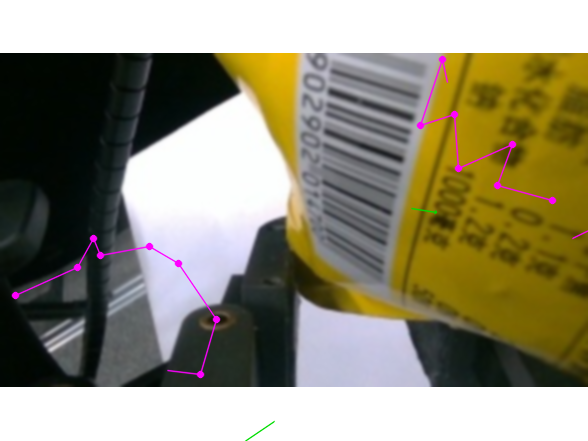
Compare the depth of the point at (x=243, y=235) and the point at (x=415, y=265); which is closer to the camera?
The nearer one is the point at (x=415, y=265).
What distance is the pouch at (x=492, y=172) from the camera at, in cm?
The depth is 5.6cm.
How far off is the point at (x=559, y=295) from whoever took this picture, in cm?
About 5.8cm.
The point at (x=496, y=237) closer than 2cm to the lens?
No.
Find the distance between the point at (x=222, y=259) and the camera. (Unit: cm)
28.7cm from the camera.
